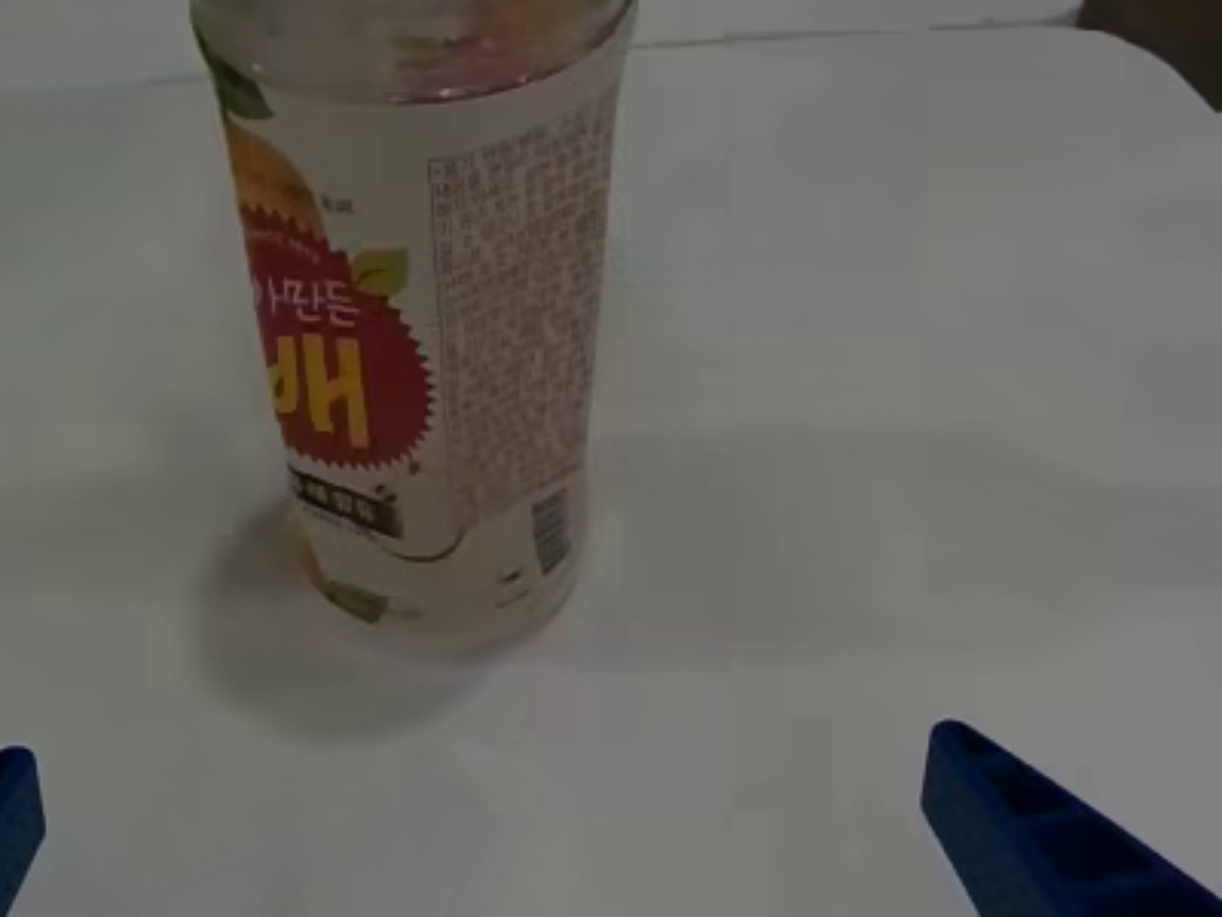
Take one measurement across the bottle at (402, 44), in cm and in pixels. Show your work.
Real size ≈ 6.1 cm
Endpoints: (200, 44), (627, 44)
Size in pixels = 627 - 200 = 427 px
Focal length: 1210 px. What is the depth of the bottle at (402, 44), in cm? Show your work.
Distance from the camera = focal length · real size / size in pixels = 1210 · 6.1 / 427 = 17.3 cm
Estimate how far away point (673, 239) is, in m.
0.358
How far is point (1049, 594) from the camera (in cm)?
26.9
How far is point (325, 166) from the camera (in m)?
0.172
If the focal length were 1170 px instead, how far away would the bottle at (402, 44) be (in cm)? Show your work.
Distance from the camera = focal length · real size / size in pixels = 1170 · 6.1 / 427 = 16.7 cm
